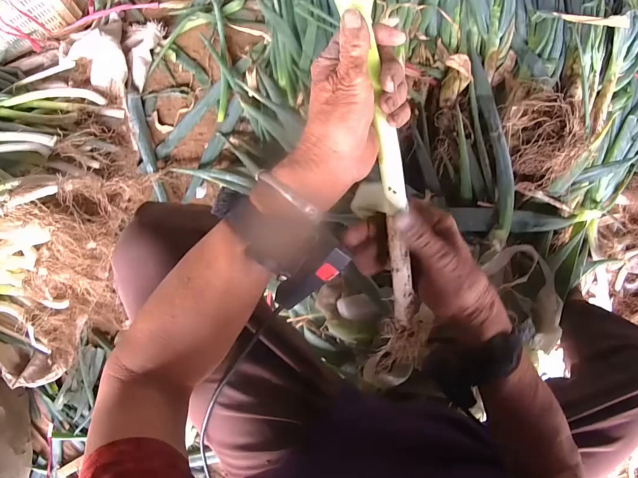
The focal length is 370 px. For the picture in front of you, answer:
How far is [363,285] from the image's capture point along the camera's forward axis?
57.4 cm

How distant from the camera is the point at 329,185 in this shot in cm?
25.7

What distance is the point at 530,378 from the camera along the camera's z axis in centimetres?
28.9

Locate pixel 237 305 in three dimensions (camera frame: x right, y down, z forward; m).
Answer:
(-0.060, 0.049, 0.264)

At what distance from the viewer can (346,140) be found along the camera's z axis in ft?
0.813

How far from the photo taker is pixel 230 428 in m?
0.322

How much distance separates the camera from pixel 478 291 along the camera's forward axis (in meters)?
0.299

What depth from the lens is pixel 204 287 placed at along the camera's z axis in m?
0.251

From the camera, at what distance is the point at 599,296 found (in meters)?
0.784

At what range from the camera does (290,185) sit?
0.249 meters

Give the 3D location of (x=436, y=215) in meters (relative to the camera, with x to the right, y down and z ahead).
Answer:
(0.107, -0.023, 0.323)

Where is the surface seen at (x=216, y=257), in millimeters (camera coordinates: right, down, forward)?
(-73, 13, 253)
